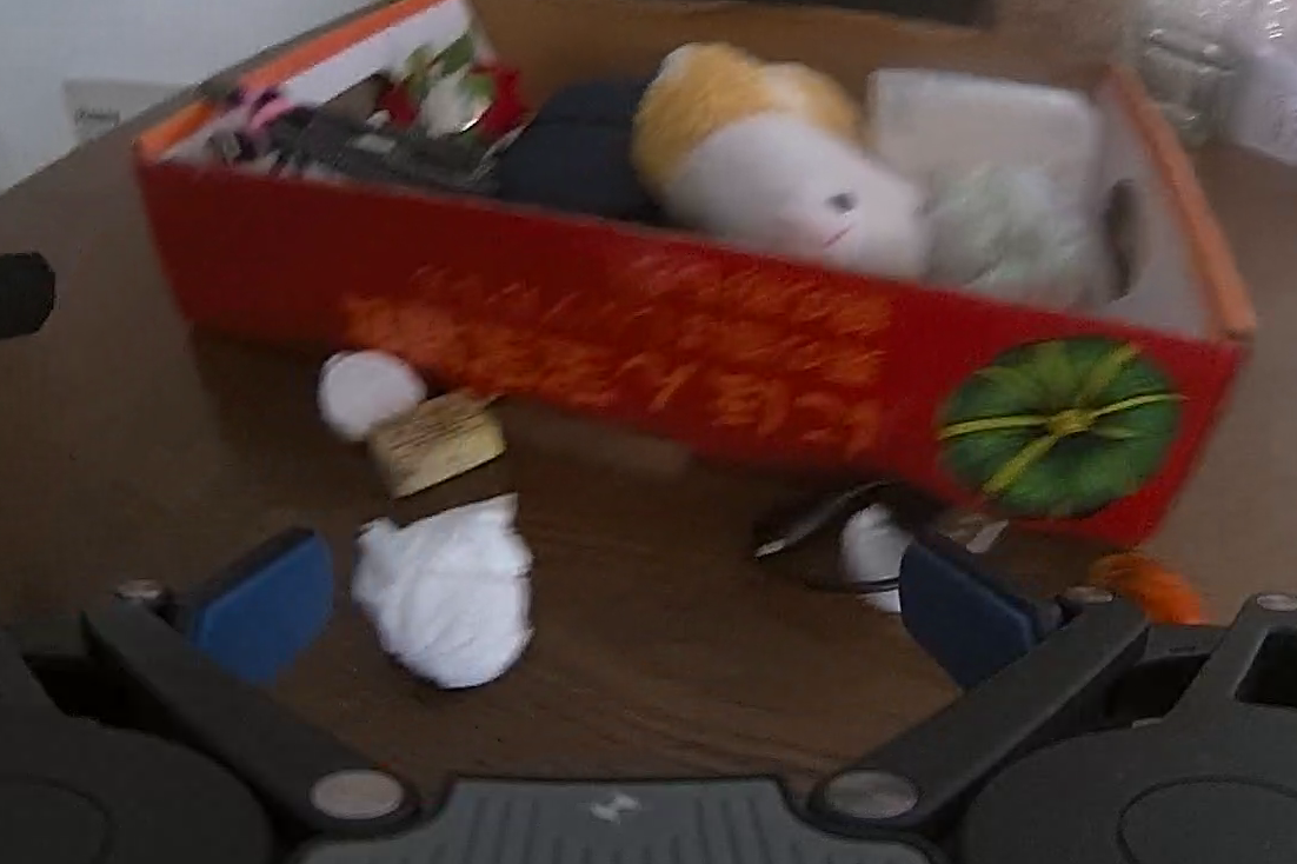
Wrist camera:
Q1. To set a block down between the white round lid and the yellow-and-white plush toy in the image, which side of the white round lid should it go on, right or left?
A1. right

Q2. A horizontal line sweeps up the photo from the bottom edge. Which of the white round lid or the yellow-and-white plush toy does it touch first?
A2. the white round lid

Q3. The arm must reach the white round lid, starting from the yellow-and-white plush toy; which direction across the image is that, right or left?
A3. left

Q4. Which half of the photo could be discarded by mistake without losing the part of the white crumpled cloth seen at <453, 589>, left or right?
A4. right

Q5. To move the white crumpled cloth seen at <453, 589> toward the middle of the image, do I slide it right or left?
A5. right

